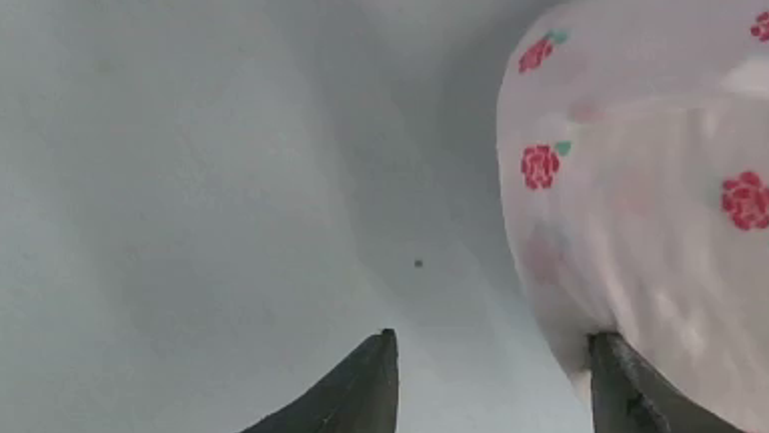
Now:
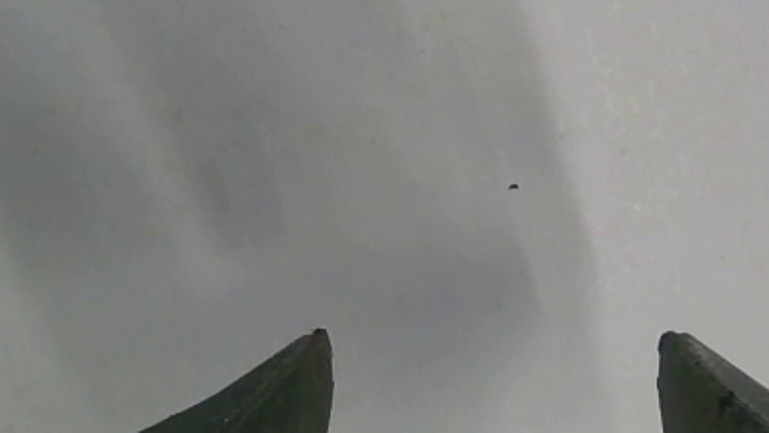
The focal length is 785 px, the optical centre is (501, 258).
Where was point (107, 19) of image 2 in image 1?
[48, 173]
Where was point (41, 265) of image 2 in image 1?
[20, 383]
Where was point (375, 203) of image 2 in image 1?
[297, 290]
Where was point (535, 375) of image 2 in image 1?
[462, 416]
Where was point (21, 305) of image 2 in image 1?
[8, 419]
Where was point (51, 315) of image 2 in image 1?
[34, 424]
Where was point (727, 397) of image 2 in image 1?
on the gripper
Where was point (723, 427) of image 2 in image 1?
on the gripper
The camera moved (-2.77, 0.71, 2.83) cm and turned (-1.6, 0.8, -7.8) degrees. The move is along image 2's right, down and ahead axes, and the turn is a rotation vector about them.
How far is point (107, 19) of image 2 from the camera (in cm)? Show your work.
Same point in image 1: (48, 173)
Lens distortion: small
Corrected for the turn = (48, 173) rotated by (1.6, -0.8, 7.8) degrees = (49, 88)
Disparity in y = 88 - 19 = 69 px
Pixels from centre = 88 - 258 = -170 px
Depth = (focal length * move down - pixels from centre * move ahead) / disparity = (785 * 0.71 - (-170) * 2.83) / 69 = (557.35 - (-481.1)) / 69 = 1038.45 / 69 = 15.1 cm
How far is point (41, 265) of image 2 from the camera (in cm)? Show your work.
Same point in image 1: (20, 383)
Lens distortion: small
Corrected for the turn = (20, 383) rotated by (1.6, -0.8, 7.8) degrees = (-5, 294)
Disparity in x = -5 - 41 = -46 px
Pixels from centre = -5 - 501 = -506 px
Depth = (focal length * move right - pixels from centre * move ahead) / disparity = (785 * (-2.77) - (-506) * 2.83) / (-46) = (-2174.45 - (-1431.98)) / (-46) = -742.47 / (-46) = 16.1 cm
